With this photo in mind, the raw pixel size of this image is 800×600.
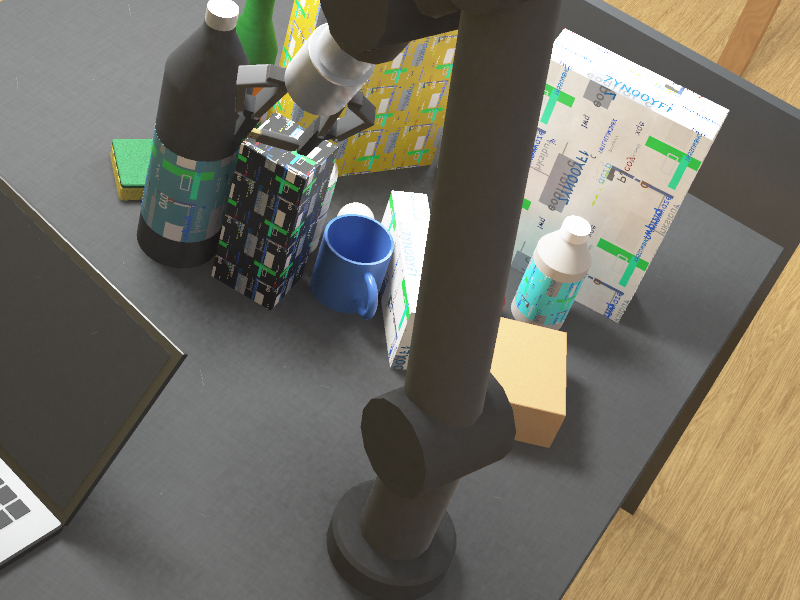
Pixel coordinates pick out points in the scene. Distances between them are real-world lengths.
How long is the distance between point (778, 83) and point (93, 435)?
7.830 ft

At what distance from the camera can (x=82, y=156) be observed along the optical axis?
1700 mm

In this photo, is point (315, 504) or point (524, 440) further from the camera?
point (524, 440)

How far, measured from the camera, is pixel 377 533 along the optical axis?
137.8 centimetres

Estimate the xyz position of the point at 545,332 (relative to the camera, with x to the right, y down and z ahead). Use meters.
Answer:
(0.153, 0.034, 1.610)

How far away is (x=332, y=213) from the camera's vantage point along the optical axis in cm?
173.6

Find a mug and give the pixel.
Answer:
(346, 276)

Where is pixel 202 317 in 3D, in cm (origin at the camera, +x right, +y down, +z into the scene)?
(-20.5, 1.8, 158.2)

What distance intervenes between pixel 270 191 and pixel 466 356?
1.222 ft

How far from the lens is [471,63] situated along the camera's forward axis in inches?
42.35

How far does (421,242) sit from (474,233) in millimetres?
461

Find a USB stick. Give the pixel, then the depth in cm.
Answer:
(274, 139), 138.9 cm

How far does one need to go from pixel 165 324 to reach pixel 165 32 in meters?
0.479

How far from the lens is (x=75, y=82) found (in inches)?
70.07

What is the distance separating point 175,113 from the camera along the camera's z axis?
1.478m

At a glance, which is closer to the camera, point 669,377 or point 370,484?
point 370,484

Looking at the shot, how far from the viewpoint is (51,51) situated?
1807mm

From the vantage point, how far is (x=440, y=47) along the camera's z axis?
1686 mm

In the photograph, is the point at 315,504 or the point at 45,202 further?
the point at 45,202
